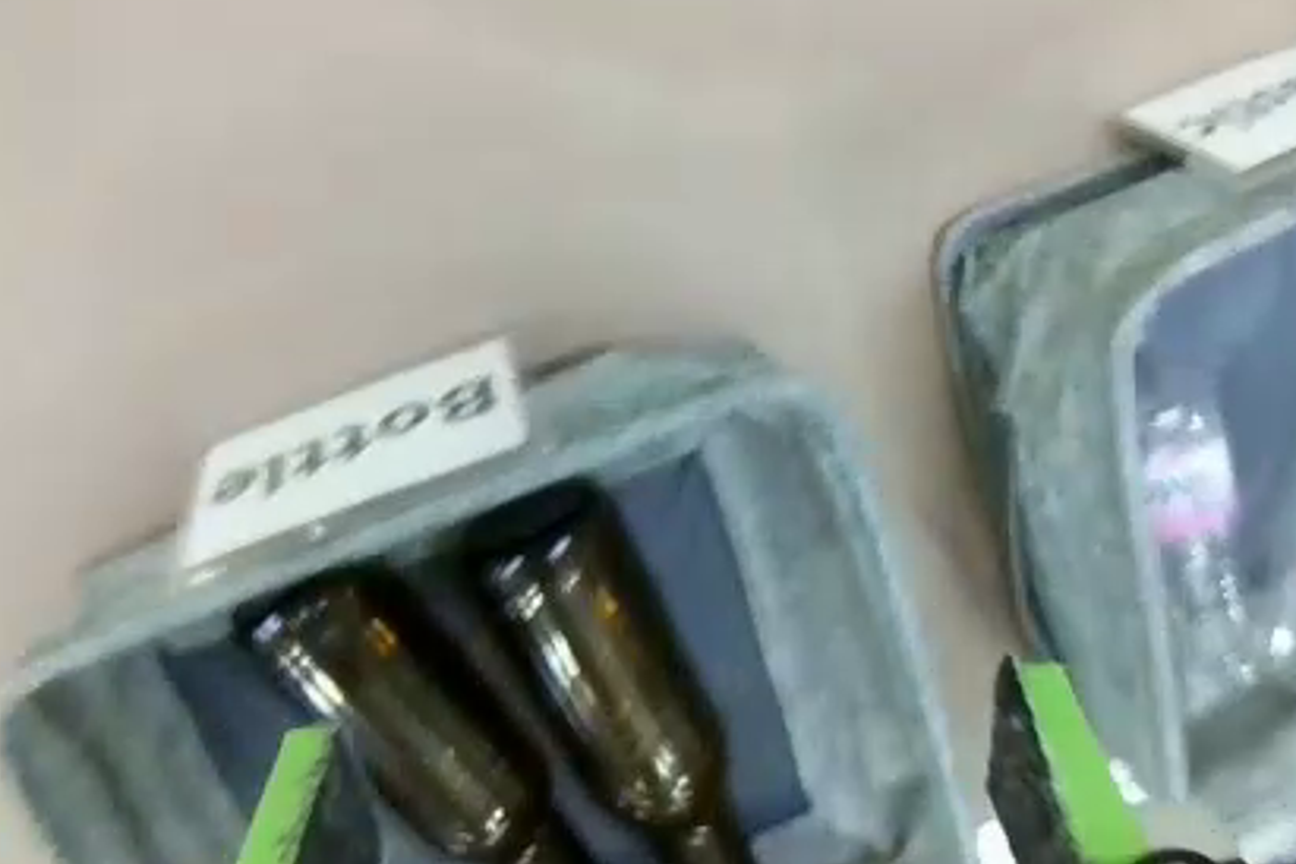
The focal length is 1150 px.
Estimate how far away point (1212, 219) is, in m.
0.32
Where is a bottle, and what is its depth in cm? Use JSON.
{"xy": [348, 638], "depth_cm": 35.0}
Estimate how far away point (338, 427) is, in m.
0.36
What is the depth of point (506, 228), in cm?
38.2
